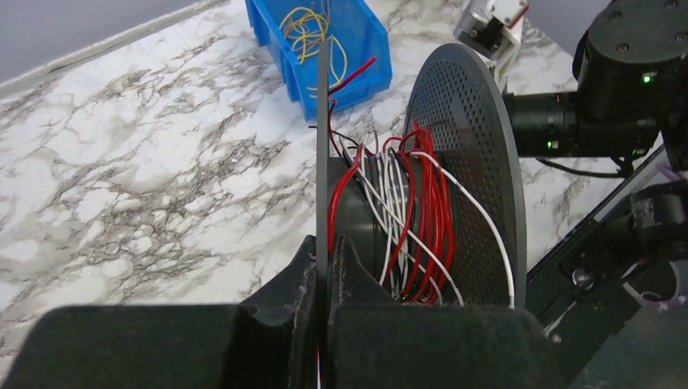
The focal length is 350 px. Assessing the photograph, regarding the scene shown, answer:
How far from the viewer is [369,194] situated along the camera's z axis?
0.549 ft

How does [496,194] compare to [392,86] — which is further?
[392,86]

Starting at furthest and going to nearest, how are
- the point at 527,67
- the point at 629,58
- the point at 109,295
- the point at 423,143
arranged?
1. the point at 527,67
2. the point at 109,295
3. the point at 629,58
4. the point at 423,143

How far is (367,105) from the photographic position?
0.59 meters

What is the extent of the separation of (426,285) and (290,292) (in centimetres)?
9.5

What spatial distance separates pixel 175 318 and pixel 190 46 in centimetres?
69.8

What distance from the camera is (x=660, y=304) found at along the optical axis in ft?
1.64

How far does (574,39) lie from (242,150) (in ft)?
2.23

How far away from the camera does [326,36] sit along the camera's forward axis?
25.37 inches

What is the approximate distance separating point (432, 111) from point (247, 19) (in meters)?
0.59

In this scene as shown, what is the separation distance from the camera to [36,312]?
438 mm

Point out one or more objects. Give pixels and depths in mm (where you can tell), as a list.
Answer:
- dark spool (466, 162): 152 mm
- cables (426, 203)

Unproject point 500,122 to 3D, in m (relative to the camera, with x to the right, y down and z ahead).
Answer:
(0.056, -0.027, 0.126)

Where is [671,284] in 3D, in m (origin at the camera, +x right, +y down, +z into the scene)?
(0.481, 0.128, 0.517)

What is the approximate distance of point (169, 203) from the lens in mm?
505

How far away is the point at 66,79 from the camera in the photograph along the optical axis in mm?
571

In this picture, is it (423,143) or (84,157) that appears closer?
(423,143)

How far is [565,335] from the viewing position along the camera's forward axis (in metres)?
0.47
